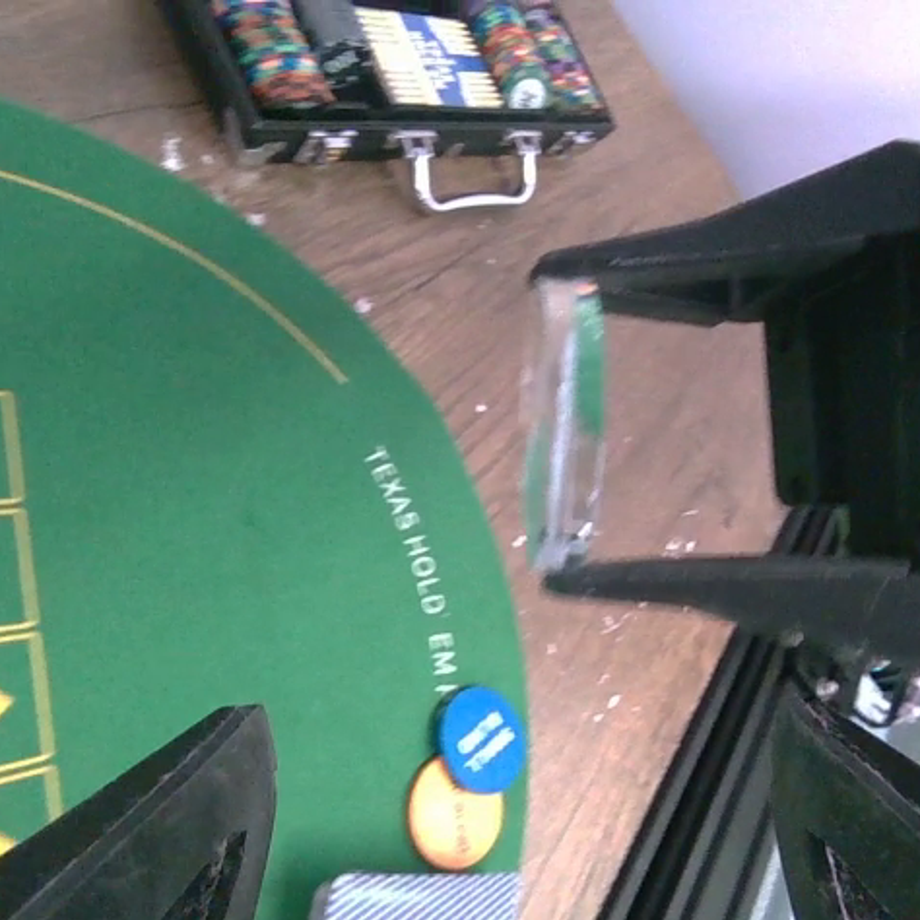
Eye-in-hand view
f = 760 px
[request] offset fingertips→the orange disc @ (453, 823), gripper frame, all three axes
[reply] 0.030 m to the left, 0.211 m down, 0.168 m forward
[request] The gripper must shift which way to line up with the blue disc @ (482, 736), left or right?
[reply] Left
[request] Which way should I jog the tool to line it up with the case handle @ (418, 144), left or right?
[reply] Left
[request] how much do we translate the arm in the plane perpendicular to the gripper's axis to target the black case @ (340, 131)
[reply] 0.092 m to the left, 0.067 m up
